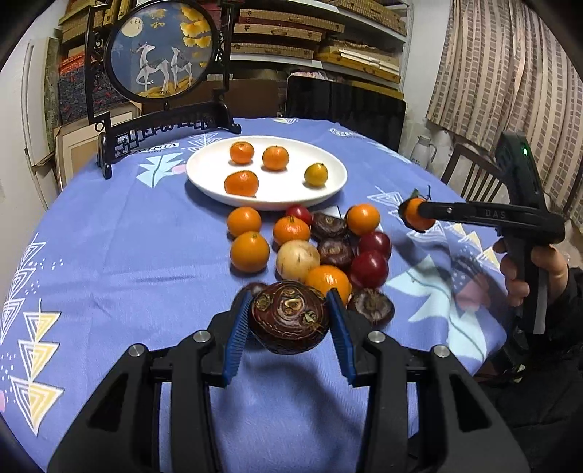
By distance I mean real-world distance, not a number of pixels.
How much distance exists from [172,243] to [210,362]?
197 millimetres

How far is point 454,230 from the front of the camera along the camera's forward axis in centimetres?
31.7

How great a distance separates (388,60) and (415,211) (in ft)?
5.739

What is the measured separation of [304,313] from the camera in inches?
3.91

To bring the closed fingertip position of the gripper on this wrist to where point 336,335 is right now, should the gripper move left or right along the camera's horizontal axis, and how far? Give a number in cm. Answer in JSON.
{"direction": "right", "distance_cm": 2.1}

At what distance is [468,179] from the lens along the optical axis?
669 mm

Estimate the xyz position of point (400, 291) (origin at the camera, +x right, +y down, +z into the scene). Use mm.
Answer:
(117, 55, 209)

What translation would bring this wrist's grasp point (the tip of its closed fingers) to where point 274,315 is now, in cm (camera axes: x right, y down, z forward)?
(-0.6, 0.0, -3.1)

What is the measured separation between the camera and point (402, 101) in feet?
4.387

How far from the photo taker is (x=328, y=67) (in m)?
1.165

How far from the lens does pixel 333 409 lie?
0.113 meters

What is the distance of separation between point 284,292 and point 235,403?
8.8 cm

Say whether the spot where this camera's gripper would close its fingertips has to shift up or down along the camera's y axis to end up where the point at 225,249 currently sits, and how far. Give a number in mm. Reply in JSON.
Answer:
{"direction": "up", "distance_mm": 24}

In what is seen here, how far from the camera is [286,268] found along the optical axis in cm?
19.6

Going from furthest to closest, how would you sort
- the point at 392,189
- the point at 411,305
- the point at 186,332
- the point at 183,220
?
the point at 392,189 → the point at 183,220 → the point at 411,305 → the point at 186,332

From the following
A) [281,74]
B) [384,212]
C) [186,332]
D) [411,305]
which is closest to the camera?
[186,332]

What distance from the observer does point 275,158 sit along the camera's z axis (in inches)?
14.04

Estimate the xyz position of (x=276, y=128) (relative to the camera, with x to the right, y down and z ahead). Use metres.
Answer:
(-0.037, -0.345, 0.640)

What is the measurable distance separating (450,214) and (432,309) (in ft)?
0.317

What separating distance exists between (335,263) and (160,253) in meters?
0.182

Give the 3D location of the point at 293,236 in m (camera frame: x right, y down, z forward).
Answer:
(0.005, -0.003, 0.225)

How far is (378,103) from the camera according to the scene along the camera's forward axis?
4.333ft

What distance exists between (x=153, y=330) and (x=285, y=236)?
0.153 meters

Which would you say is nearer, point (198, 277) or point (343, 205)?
point (198, 277)

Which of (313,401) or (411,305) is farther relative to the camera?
(411,305)

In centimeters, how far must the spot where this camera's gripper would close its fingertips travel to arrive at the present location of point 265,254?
7.7

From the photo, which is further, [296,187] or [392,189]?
[392,189]
